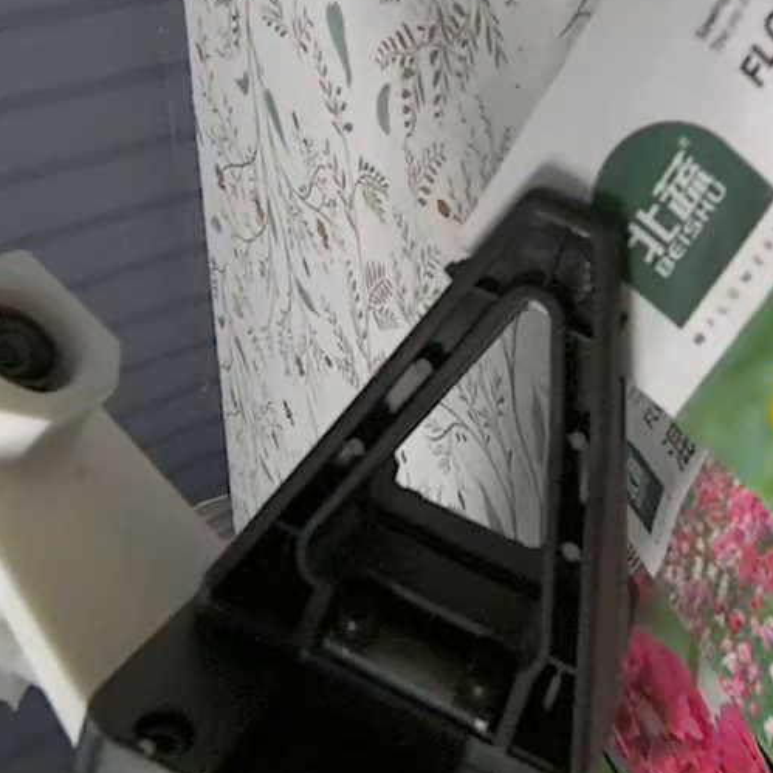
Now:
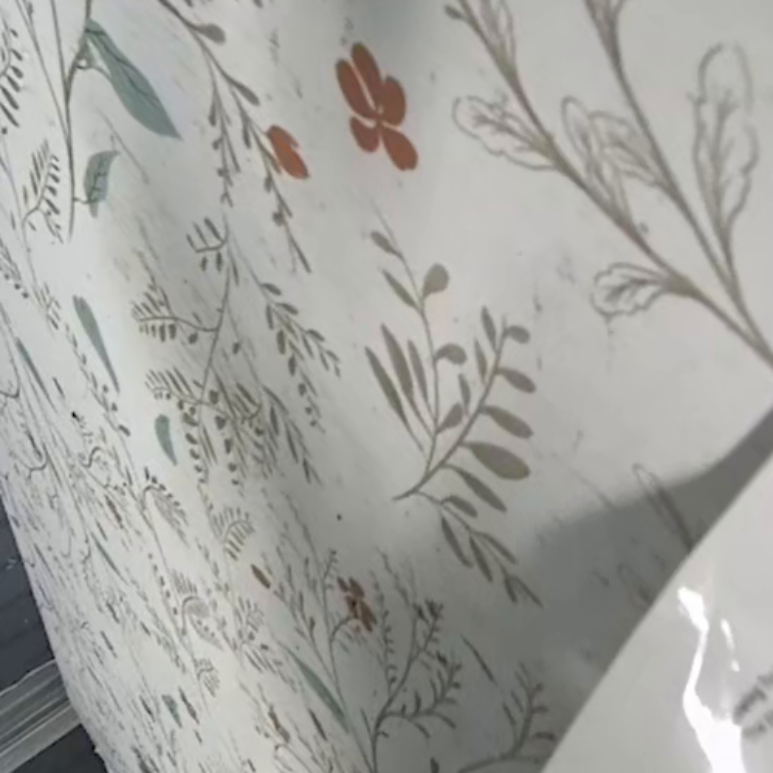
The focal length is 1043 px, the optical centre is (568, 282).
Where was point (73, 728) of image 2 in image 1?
hidden
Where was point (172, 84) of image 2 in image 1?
out of view
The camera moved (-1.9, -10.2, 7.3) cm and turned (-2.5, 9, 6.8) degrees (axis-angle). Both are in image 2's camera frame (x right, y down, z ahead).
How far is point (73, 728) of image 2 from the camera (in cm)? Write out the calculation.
In image 1: hidden, so can't triangulate
Estimated depth ≈ 91.7 cm
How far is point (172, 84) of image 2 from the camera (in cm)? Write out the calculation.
In image 1: out of view, so can't triangulate
Estimated depth ≈ 18.7 cm
